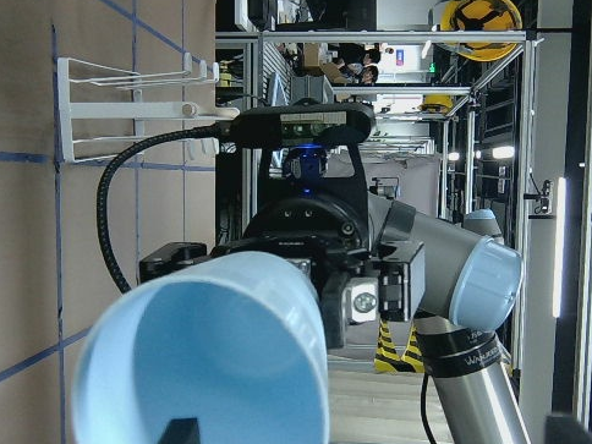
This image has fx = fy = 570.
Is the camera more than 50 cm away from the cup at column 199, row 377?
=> no
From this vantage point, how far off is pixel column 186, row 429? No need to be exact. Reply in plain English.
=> Around 14 cm.
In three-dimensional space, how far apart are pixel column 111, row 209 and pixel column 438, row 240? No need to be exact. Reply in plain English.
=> About 60 cm, straight-line.
